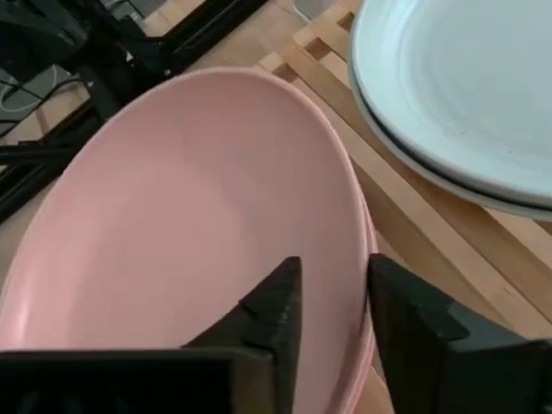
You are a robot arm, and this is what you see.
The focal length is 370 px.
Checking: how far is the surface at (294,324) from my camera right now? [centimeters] 8.2
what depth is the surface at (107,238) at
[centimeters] 20.7
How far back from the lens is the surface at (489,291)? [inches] 5.7
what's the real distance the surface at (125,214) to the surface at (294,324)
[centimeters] 15.4
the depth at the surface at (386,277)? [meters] 0.087
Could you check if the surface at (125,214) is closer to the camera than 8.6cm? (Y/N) N.
